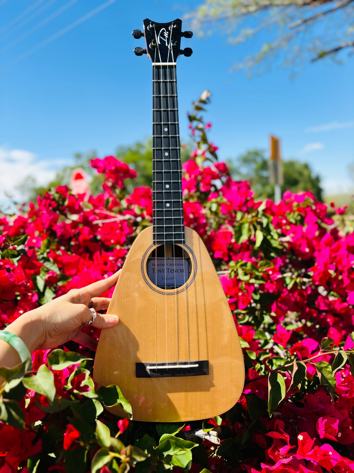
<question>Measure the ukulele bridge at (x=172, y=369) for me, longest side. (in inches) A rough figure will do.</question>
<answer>approximately 4 in</answer>
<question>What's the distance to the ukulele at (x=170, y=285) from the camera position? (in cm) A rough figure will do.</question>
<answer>approximately 62 cm</answer>
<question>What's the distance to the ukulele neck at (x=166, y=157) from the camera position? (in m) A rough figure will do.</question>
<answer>approximately 0.66 m</answer>
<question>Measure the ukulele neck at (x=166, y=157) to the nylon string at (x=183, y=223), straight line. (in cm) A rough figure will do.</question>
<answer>approximately 12 cm</answer>
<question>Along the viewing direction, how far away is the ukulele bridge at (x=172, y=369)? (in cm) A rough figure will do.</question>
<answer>approximately 57 cm</answer>
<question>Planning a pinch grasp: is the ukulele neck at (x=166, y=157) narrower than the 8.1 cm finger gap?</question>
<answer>yep</answer>
